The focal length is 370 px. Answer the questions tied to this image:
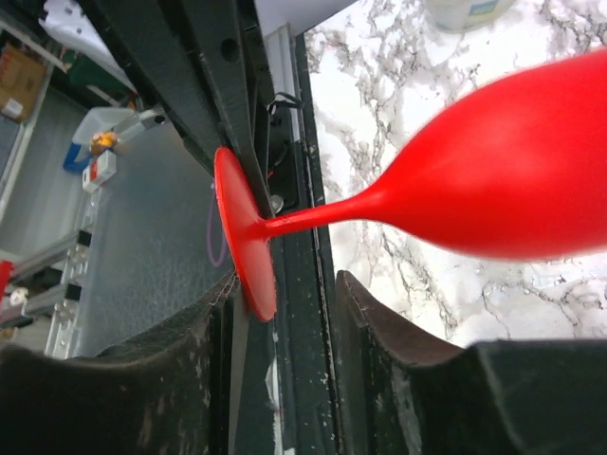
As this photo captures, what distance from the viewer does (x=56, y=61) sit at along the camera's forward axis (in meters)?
2.19

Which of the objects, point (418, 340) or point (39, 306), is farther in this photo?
point (39, 306)

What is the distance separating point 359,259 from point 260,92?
0.26m

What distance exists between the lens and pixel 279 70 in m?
0.64

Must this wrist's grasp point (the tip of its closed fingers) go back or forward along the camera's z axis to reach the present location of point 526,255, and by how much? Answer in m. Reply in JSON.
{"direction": "back", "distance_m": 0.021}

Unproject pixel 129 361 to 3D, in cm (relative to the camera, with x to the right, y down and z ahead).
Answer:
(-2.8, 2.1, 5.8)

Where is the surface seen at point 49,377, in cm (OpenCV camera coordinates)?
(-2.6, 1.5, 3.8)

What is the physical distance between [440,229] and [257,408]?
0.36m

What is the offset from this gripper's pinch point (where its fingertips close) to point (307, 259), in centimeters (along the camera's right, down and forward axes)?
(0.7, 1.6, 31.0)

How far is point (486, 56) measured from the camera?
1.428ft

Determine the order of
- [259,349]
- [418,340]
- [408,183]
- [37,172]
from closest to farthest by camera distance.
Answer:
[418,340], [408,183], [259,349], [37,172]

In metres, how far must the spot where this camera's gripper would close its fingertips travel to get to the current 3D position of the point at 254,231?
0.02

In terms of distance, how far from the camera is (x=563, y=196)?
0.13 metres

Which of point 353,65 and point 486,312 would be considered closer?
point 486,312

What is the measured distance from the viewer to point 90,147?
0.87 meters

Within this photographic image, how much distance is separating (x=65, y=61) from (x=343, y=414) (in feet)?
8.56

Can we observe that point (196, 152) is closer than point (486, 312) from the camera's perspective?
Yes

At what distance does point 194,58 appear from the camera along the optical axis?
0.505 feet

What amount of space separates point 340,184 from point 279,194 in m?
0.09

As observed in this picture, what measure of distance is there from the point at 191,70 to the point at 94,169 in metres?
0.81

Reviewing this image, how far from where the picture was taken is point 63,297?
2.270 ft

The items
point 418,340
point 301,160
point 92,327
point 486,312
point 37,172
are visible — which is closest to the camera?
point 418,340

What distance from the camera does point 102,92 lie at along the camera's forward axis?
94.02 inches

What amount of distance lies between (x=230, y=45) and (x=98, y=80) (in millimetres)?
2465

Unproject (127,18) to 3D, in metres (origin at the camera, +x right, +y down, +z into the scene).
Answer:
(-0.067, -0.080, 0.139)

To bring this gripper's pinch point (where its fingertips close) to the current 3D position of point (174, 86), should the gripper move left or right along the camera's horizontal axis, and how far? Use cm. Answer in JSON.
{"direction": "left", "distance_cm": 4.9}

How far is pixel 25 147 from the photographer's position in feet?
6.42
